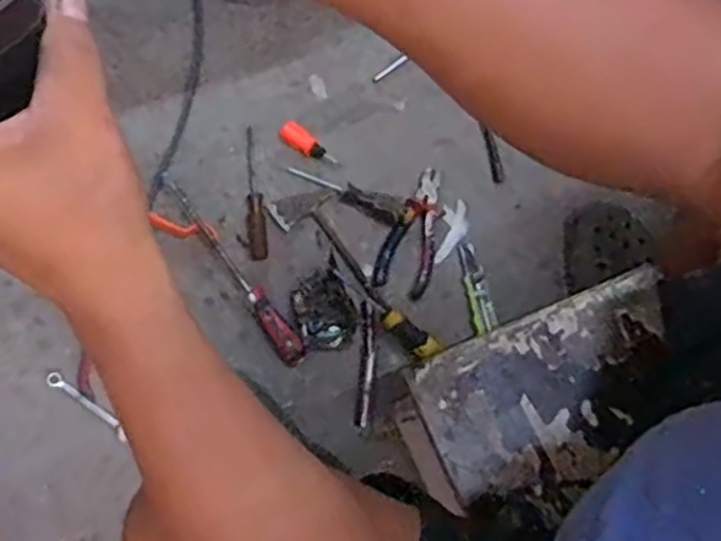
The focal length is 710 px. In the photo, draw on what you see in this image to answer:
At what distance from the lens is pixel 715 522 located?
0.384 meters

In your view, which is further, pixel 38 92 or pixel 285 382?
pixel 285 382

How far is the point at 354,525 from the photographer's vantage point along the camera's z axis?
0.353 meters

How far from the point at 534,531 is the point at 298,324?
37.1 cm

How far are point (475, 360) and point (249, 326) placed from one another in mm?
306

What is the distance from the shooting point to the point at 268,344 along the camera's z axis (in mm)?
895

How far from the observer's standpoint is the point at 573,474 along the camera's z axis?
2.311 feet

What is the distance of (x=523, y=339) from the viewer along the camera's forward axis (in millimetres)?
731

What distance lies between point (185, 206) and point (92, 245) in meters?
0.657

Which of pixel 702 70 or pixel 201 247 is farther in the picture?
pixel 201 247

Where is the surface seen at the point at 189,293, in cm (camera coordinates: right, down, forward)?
(-21.6, 2.8, 87.7)

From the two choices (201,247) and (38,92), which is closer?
(38,92)

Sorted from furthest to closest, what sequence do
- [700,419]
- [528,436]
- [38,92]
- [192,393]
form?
[528,436] > [700,419] > [192,393] > [38,92]

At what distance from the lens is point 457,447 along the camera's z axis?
692mm

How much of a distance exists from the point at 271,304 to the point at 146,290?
2.044 feet

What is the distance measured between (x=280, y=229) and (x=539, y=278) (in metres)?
0.347

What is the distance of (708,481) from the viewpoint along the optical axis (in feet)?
1.353

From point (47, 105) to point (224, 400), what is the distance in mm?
147

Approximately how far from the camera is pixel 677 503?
1.364 ft

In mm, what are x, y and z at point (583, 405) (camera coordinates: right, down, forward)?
(208, 127, 725)

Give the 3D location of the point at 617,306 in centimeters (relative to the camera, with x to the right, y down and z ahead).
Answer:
(25.1, 3.4, 75.2)

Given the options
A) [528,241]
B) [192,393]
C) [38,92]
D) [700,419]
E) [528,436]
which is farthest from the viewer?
[528,241]

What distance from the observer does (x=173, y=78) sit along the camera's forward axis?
3.157ft
